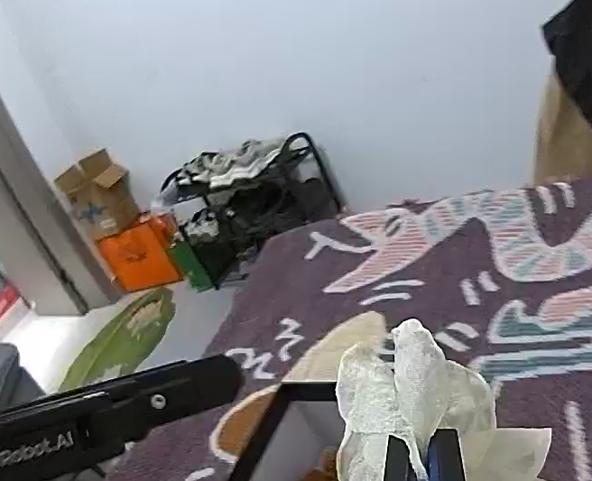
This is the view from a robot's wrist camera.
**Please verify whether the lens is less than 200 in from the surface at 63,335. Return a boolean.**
True

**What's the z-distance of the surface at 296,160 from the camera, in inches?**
75.3 in

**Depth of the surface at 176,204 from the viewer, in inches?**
83.9 in

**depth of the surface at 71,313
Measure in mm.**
3018 mm

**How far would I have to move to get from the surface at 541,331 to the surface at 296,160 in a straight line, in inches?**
64.0 in

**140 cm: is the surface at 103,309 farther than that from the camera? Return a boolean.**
True

